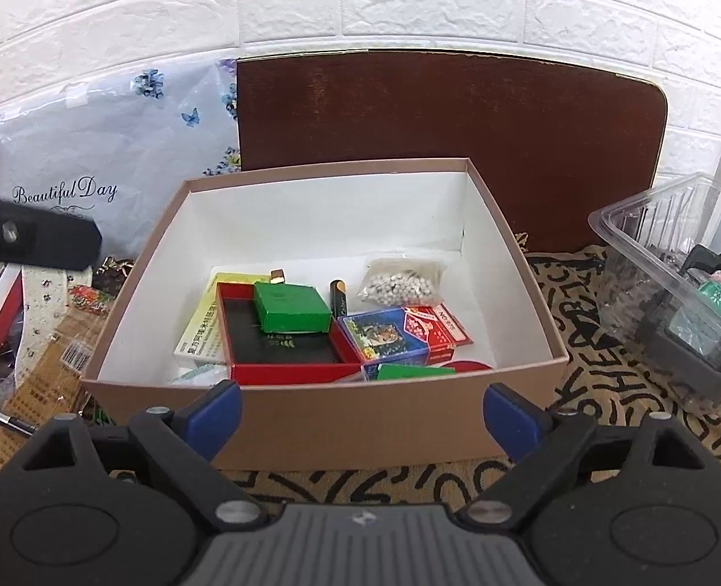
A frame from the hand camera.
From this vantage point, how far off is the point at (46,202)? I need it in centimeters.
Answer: About 40.6 centimeters
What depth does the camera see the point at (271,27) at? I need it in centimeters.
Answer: About 36.4 centimeters
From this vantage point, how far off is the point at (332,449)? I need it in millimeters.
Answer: About 281 millimeters
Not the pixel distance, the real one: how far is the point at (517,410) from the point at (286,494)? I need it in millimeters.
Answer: About 237 millimeters
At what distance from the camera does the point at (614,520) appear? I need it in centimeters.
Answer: About 4.8 centimeters
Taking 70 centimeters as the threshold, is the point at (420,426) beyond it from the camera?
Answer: No
